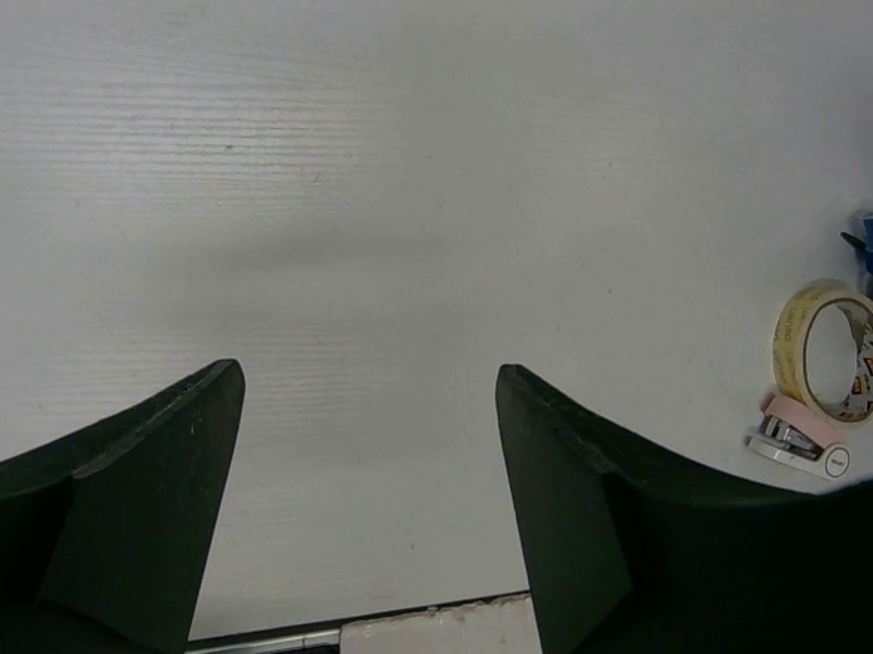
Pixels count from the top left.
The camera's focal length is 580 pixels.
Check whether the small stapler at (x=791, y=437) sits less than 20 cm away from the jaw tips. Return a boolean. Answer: False
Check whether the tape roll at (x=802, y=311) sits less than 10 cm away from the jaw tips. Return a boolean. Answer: False
